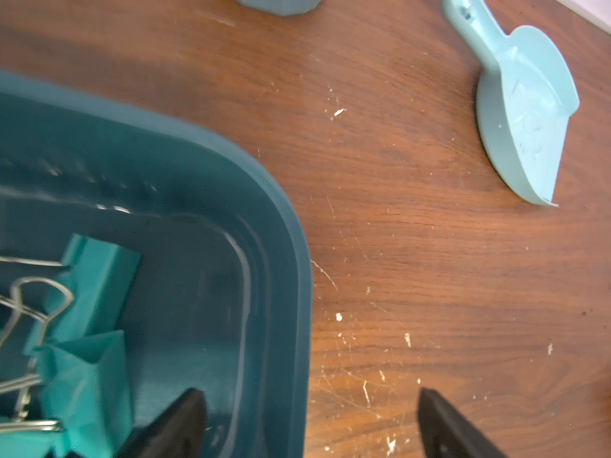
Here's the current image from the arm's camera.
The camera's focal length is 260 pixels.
Which is the more distant of the point at x=49, y=303 and the point at x=325, y=63?
1: the point at x=49, y=303
2: the point at x=325, y=63
Answer:
2
Estimate how far from the lens the point at x=41, y=193 is.
1: 11.6 cm
2: 24.7 cm
Answer:
1
Looking at this photo, is the point at x=184, y=442 or the point at x=33, y=65 farther from where the picture was taken?
1: the point at x=184, y=442
2: the point at x=33, y=65
Answer:
2
What depth would a depth sensor at the camera report for the point at x=445, y=382?
1: 10.2 cm
2: 18.7 cm
3: 5.5 cm
4: 34.4 cm
Answer:
2
What's the distance from my viewpoint to the point at x=299, y=19?
1: 8.1 cm
2: 18.3 cm
3: 5.4 cm
4: 12.2 cm
Answer:
2
How far are the point at x=49, y=303 and the point at x=299, y=19 from each other?
1: 11.3 cm
2: 20.8 cm
Answer:
2
